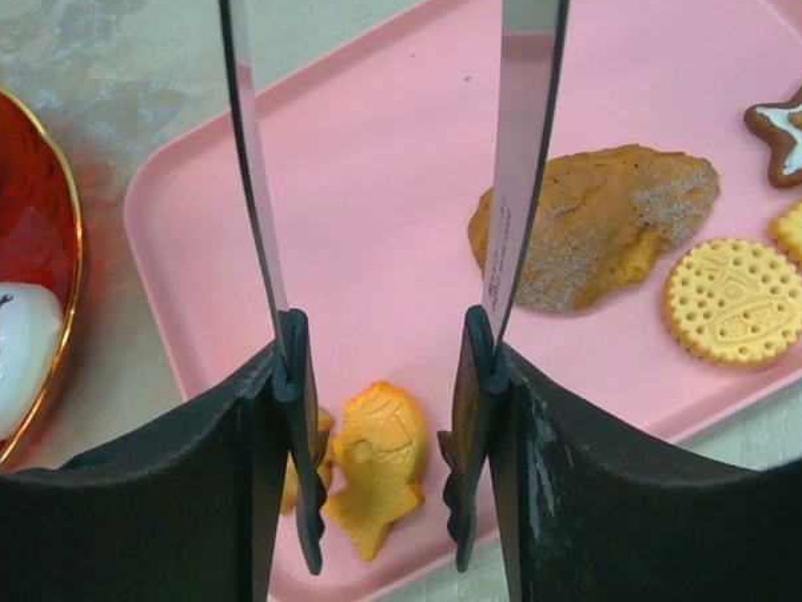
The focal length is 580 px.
Prompt: Which direction, left or right, aligns the end effector with the brown pastry at (629, 195)? Tell me briefly.
Response: Hmm, right.

Prompt: Which direction, left or right, aligns the end effector with the pink tray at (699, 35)? Tell me briefly.
Response: Hmm, right.

Prompt: Estimate how far from the lens the fish-shaped pastry at (380, 445) is. Give it in cm. Tell me briefly.
Response: 21.7 centimeters or so.

Prompt: Along the tool's pointing axis, how far past the tip is the pink tray in cm? Tell me briefly.
Response: Approx. 16.2 centimeters.

